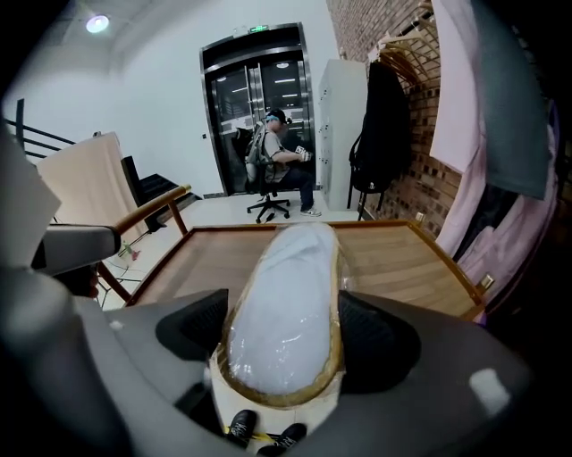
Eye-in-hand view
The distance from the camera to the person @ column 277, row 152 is 1.3 m.
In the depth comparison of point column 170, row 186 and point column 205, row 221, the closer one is point column 205, row 221.
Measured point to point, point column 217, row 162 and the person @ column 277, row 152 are 1.9 m apart.
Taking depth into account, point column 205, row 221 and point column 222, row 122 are 2.0 m apart.
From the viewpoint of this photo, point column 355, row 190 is 1.6 m away.
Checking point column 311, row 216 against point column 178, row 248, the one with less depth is point column 178, row 248.
